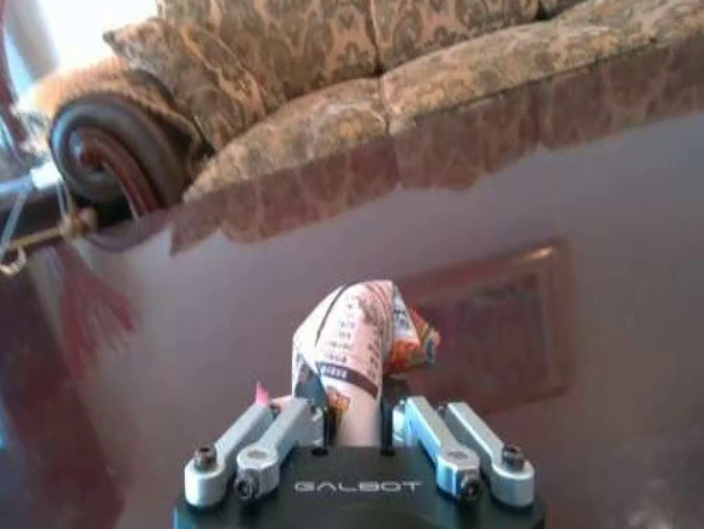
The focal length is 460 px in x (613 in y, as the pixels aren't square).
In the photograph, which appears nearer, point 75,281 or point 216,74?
point 75,281

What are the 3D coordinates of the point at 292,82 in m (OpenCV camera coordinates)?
(-0.212, -0.480, 1.584)

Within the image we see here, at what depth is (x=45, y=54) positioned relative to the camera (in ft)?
6.32

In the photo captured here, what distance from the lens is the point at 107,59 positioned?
63.34 inches

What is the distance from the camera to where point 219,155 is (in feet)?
3.90

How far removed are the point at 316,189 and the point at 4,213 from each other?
1219mm

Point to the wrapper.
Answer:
[356, 340]

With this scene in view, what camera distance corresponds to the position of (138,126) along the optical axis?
3.706 ft

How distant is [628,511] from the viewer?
184mm

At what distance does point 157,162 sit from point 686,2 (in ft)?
4.17

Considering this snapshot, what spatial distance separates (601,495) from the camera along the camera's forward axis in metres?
0.19

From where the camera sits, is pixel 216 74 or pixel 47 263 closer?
pixel 47 263

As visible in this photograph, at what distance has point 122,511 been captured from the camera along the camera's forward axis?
244 millimetres

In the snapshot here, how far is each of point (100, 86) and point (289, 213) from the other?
874 millimetres

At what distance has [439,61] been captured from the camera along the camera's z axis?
1.31 m

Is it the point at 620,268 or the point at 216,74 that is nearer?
the point at 620,268

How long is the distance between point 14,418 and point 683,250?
0.49 metres

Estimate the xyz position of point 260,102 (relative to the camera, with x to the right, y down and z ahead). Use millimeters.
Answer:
(-291, -382, 1409)
